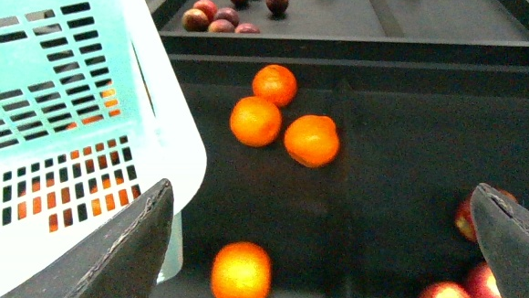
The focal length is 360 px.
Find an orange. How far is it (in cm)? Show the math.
Pixel: (242, 264)
Edges: (211, 276), (270, 276)
Size in pixels = 270 - 211 = 59 px
True size ~ 7.4 cm
Distance from the camera = focal length * true size / size in pixels = 360 * 7.4 / 59 = 45.2 cm
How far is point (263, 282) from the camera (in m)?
0.451
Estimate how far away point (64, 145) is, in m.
0.411
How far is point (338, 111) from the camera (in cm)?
75.2
